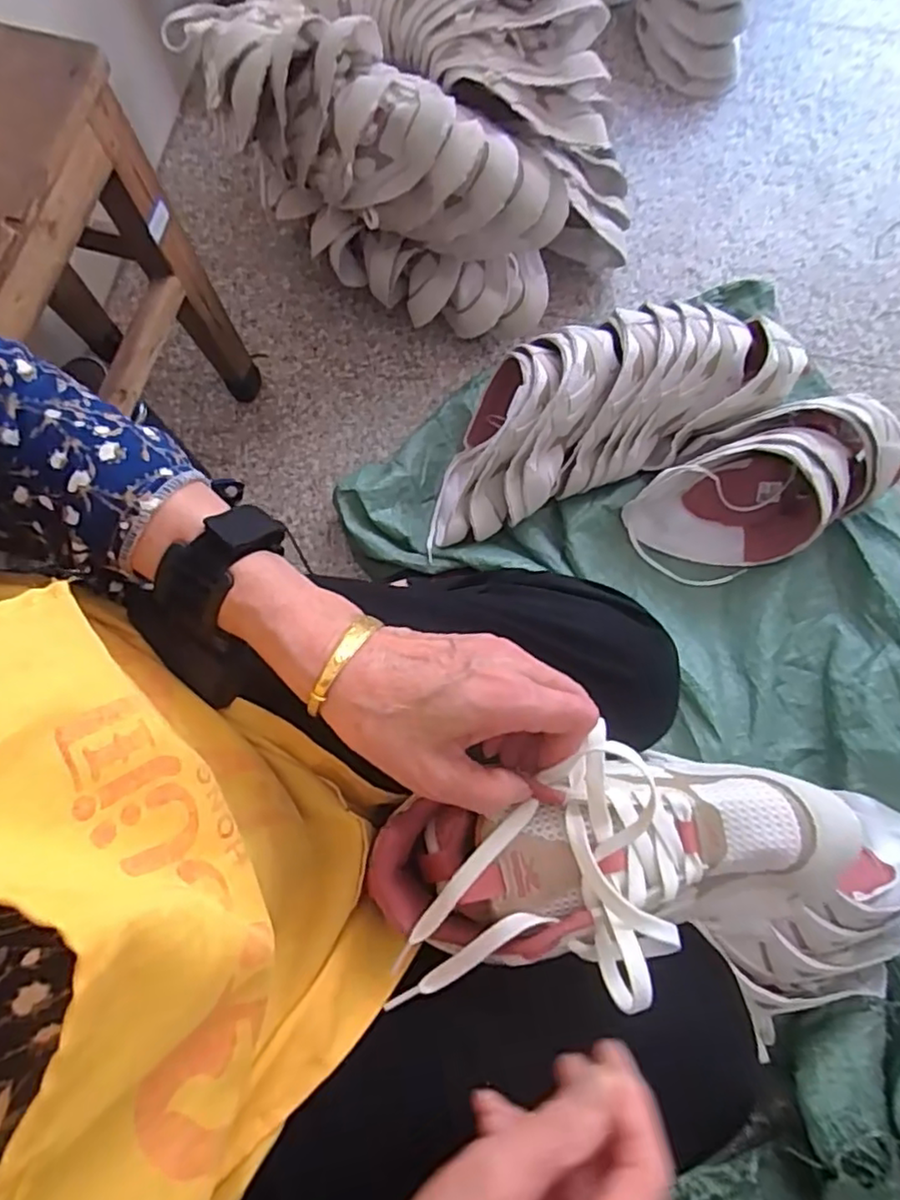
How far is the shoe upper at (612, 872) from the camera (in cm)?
32.6
